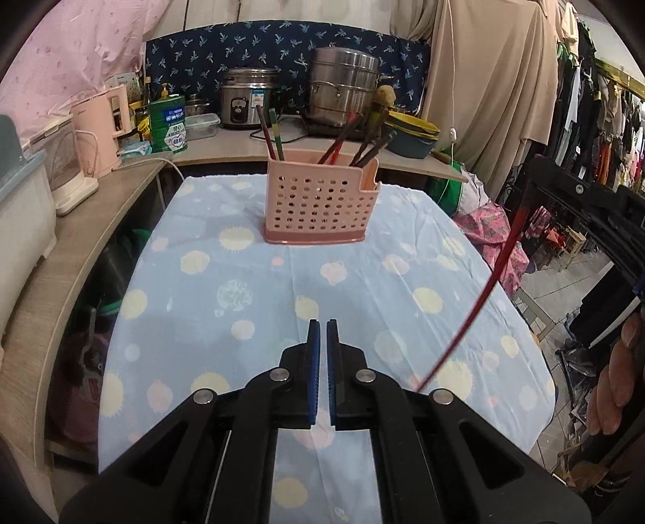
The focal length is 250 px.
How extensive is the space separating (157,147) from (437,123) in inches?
49.58

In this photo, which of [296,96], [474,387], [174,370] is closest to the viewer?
[174,370]

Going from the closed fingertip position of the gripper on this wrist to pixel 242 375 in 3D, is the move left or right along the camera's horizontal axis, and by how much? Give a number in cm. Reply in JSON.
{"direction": "left", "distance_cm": 8.9}

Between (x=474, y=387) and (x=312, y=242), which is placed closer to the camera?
(x=474, y=387)

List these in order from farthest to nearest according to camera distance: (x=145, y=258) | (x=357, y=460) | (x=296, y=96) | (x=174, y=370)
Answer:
(x=296, y=96) > (x=145, y=258) > (x=174, y=370) > (x=357, y=460)

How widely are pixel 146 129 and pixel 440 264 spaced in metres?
1.08

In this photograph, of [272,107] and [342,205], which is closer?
[342,205]

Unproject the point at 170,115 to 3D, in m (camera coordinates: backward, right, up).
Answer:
(-0.534, -0.449, 0.429)

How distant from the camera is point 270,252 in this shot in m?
0.39

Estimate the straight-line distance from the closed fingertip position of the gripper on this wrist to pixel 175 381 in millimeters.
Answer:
211

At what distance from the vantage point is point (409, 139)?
0.78 metres

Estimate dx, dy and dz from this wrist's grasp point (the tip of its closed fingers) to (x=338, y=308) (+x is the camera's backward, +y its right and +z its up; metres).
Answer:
(-0.200, 0.021, -0.028)

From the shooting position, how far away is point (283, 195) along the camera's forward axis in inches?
13.88

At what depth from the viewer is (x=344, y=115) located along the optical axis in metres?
0.80

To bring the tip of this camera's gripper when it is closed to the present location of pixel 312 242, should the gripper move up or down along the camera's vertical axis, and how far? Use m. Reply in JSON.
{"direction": "up", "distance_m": 0.068}

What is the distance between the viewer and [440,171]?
80.8 cm

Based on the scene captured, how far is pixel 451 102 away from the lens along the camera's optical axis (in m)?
0.94

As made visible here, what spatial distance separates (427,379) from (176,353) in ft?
1.01

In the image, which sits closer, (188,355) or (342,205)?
(188,355)

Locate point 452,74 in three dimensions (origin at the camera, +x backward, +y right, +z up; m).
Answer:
(-0.839, 0.640, 0.927)

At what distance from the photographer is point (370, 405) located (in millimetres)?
68

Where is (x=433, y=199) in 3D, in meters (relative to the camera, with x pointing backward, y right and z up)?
(-1.018, 0.499, 0.278)

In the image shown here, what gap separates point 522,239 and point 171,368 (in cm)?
138.3

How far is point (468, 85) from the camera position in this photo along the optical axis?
2.857 ft

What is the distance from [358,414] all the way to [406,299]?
31.6 centimetres

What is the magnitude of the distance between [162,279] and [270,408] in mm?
333

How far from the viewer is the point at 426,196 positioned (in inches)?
26.34
